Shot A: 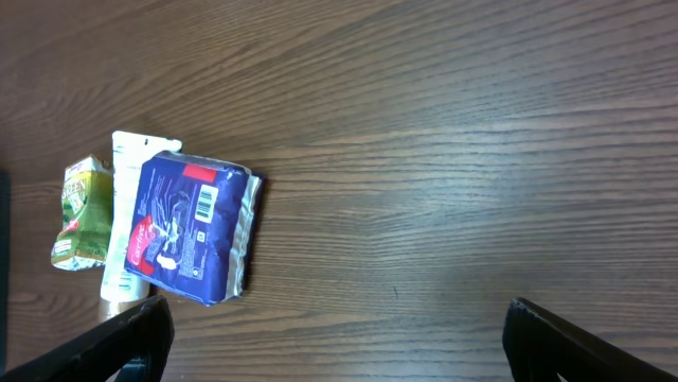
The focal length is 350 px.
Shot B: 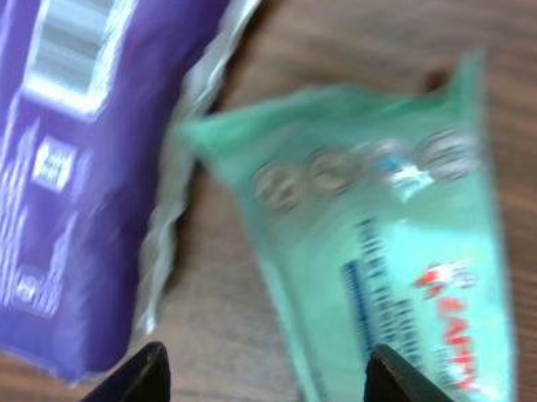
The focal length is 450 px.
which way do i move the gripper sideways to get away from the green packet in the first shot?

right

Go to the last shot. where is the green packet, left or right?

right

